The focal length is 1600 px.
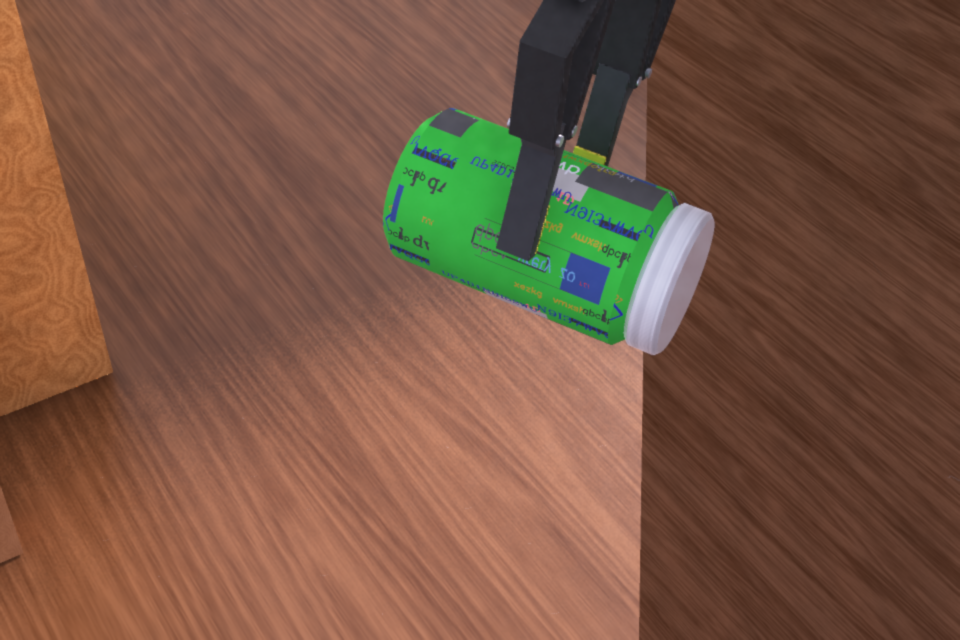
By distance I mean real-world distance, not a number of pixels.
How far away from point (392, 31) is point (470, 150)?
6.732ft

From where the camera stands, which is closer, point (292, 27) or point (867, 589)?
point (867, 589)

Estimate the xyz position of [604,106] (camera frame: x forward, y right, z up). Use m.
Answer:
(0.689, 0.053, 0.092)

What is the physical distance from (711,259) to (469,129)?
1.099 feet

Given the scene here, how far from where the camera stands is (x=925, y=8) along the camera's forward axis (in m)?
0.722

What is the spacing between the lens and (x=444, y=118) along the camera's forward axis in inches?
26.48

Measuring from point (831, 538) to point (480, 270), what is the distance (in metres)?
0.398

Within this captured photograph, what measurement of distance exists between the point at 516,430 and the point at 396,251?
1.238 meters

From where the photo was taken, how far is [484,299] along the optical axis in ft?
6.901

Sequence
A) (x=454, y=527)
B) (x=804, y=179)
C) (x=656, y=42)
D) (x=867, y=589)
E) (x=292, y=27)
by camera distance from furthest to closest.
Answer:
1. (x=292, y=27)
2. (x=454, y=527)
3. (x=867, y=589)
4. (x=804, y=179)
5. (x=656, y=42)

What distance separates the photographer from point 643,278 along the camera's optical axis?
0.637m

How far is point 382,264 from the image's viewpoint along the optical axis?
2.174m

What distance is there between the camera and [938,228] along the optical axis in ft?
2.527

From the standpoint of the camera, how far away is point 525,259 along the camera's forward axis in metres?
0.640

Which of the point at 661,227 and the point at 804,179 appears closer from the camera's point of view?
the point at 661,227

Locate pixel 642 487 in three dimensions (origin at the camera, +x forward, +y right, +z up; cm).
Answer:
(117.5, 11.9, -12.3)

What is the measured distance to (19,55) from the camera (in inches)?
68.04
